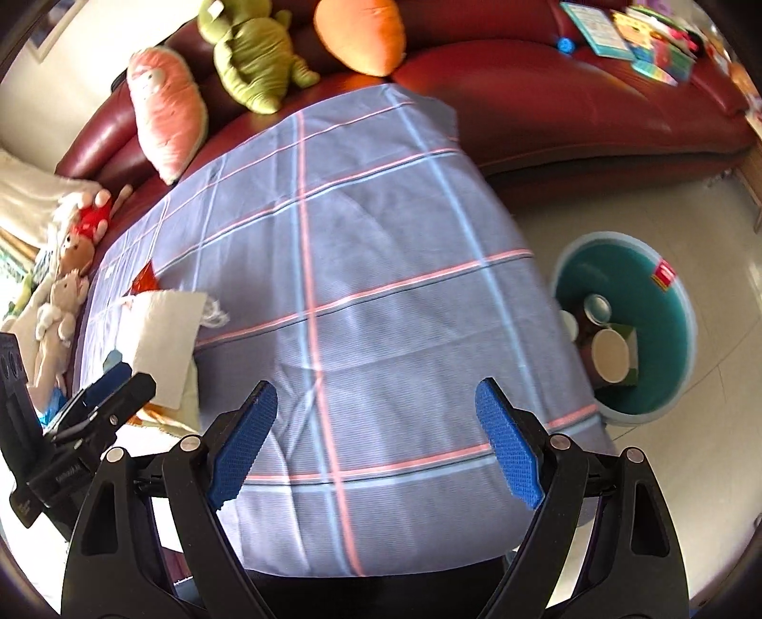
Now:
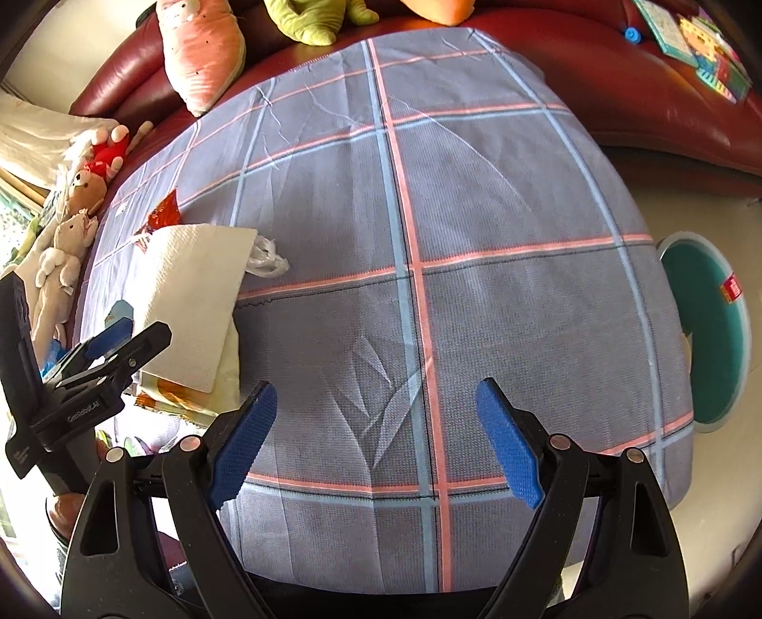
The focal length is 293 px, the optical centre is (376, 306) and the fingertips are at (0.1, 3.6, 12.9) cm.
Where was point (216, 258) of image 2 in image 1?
[180, 316]
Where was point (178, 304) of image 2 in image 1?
[155, 350]
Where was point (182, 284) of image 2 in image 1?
[158, 335]
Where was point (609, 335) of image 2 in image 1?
[470, 346]
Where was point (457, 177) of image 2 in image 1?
[345, 236]
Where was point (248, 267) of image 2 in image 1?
[201, 321]
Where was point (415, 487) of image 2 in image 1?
[317, 475]
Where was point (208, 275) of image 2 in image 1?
[175, 329]
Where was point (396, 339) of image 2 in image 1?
[297, 365]
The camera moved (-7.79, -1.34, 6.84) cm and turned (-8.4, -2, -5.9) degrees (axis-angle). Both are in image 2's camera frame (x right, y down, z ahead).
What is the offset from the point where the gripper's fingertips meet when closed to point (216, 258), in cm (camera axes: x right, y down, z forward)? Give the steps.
Same point in image 1: (180, 316)
Lens distortion: too large to triangulate
Depth ≈ 20.8 cm
Right of the camera ≈ -12.8 cm
Down from the camera ≈ -3.9 cm
Offset = (right, down, depth) - fingertips = (-12.8, -3.9, 20.8) - (0.1, 3.6, 12.9) = (-12.9, -7.5, 7.9) cm
Between the fingers? no
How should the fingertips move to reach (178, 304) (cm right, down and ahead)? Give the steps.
Same point in image 1: (155, 350)
Lens distortion: too large to triangulate
Depth ≈ 18.9 cm
Right of the camera ≈ -15.4 cm
Down from the camera ≈ -0.1 cm
Offset = (right, down, depth) - fingertips = (-15.4, -0.1, 18.9) - (0.1, 3.6, 12.9) = (-15.5, -3.7, 6.0) cm
Between the fingers? no
